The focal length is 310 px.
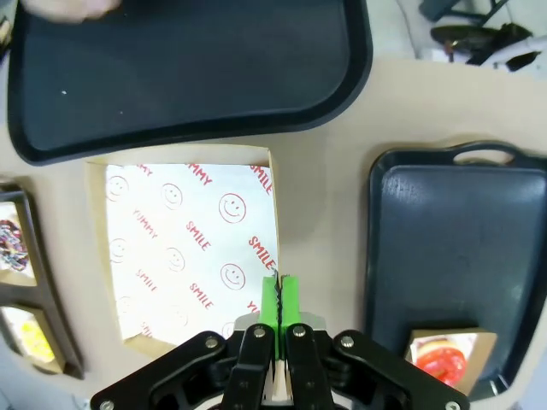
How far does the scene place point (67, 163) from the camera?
364mm

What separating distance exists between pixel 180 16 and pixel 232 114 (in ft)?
0.428

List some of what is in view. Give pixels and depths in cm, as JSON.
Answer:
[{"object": "box", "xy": [184, 248], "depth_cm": 24.5}]

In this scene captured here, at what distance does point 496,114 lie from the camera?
28.8cm

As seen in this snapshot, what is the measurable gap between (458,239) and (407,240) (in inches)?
2.67

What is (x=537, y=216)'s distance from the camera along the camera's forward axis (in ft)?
1.009

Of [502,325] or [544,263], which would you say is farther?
[502,325]

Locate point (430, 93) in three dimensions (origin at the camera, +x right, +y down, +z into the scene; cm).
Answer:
(16.7, -13.0, 29.5)

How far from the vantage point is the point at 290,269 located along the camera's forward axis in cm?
36.2

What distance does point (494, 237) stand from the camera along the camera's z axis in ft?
1.054

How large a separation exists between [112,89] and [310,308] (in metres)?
0.362

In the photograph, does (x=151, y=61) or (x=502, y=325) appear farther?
(x=502, y=325)

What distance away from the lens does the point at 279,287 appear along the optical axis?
13.2 centimetres

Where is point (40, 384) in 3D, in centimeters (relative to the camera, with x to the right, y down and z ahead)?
(-60.8, 44.4, 53.5)

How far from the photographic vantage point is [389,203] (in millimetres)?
328

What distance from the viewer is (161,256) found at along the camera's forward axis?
25.3 cm

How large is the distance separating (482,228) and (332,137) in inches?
8.46
